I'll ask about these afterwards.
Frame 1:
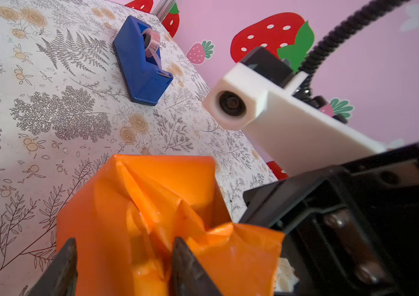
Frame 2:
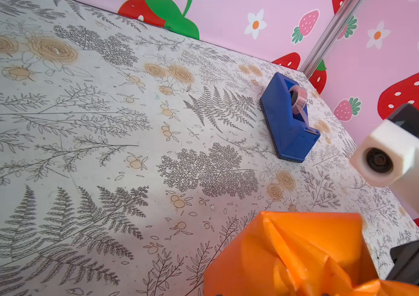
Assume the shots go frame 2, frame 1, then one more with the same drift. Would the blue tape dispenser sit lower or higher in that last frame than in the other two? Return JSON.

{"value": "higher"}

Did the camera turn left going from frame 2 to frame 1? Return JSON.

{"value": "no"}

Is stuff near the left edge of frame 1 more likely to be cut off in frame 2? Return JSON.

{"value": "no"}

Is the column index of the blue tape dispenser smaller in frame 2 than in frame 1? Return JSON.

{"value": "no"}

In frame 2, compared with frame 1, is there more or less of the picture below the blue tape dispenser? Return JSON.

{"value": "less"}

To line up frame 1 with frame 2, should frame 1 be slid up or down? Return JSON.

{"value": "down"}

